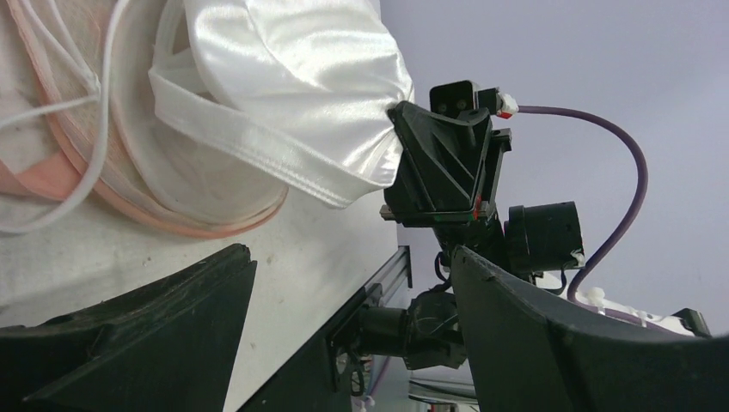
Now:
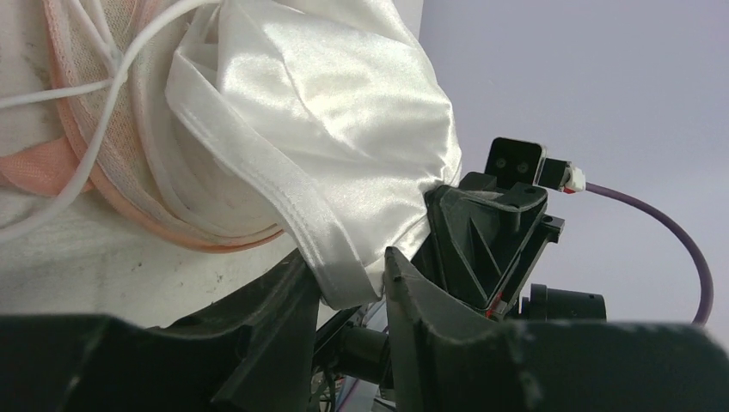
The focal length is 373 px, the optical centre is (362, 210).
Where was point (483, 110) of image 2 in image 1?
hidden
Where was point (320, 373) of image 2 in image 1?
[344, 354]
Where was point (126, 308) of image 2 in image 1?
hidden
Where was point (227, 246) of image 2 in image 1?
[221, 231]
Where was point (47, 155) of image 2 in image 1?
[51, 169]
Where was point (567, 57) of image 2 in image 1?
[523, 14]
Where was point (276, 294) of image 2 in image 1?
on the gripper
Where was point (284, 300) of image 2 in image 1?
on the gripper
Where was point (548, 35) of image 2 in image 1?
out of view
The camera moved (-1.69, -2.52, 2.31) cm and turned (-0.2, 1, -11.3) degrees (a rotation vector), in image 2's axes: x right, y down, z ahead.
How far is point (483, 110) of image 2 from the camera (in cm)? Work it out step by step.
Match in image 1: hidden, so can't triangulate
Depth ≈ 68.6 cm
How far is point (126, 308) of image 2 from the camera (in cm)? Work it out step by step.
Match in image 1: hidden, so can't triangulate
Depth ≈ 17.9 cm
